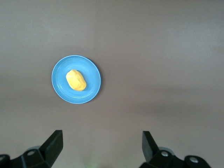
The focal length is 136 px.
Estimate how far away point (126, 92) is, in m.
0.572
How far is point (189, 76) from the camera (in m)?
0.552
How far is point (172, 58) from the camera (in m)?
0.540
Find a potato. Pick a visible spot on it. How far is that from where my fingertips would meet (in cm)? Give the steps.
Where the fingertips would meet: pixel (104, 133), depth ≈ 16.4 cm
Potato: pixel (75, 80), depth ≈ 51.5 cm
Forward = object depth − fingertip depth = 51.5 − 16.4 = 35.1 cm
Right of the fingertips ≈ -12.9 cm
Down from the fingertips ≈ -7.6 cm
Straight-line distance = √(forward² + right² + down²) = √(35.1² + (-12.9)² + (-7.6)²) = 38.2 cm
